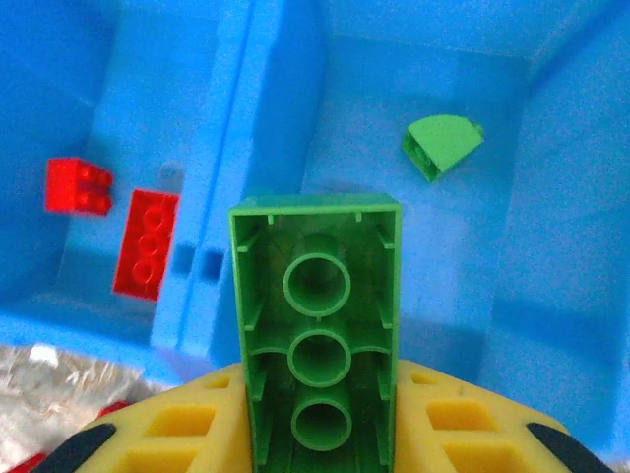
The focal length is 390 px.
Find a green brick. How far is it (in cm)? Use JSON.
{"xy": [309, 399], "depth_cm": 7.9}
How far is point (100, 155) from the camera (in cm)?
25.9
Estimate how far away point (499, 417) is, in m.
0.064
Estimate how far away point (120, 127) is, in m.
0.260
